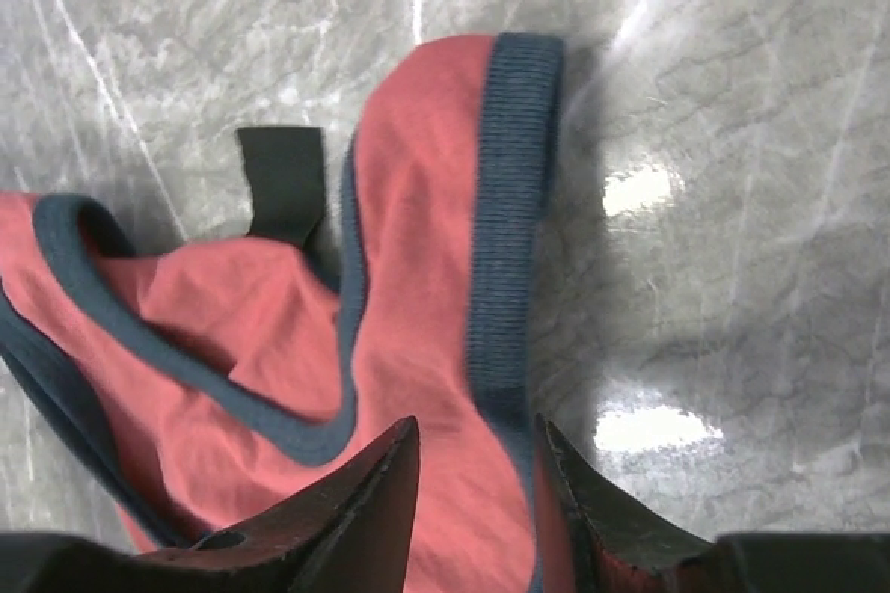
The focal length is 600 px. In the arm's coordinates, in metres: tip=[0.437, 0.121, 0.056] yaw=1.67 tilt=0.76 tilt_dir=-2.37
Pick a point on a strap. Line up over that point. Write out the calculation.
Strap: at (282, 157)
Where the gripper would land: (510, 408)
Gap right in the image ≈ -0.103 m
Gap up in the image ≈ 0.068 m
Image right, in the arm's axes = (cos(yaw), sin(yaw)) = (cos(1.67), sin(1.67)) = (-0.099, 0.995)
Image up, in the arm's axes = (-sin(yaw), cos(yaw)) = (-0.995, -0.099)
Move = gap right × image right + gap up × image up = -0.103 × (-0.099, 0.995) + 0.068 × (-0.995, -0.099) = (-0.057, -0.109) m
Target = tip + move = (0.437, 0.121) + (-0.057, -0.109) = (0.380, 0.012) m
Length of the move = √((-0.057)² + (-0.109)²) = 0.123 m
Lined up before moving (within 0.02 m)? 0.123 ≥ 0.02, so no
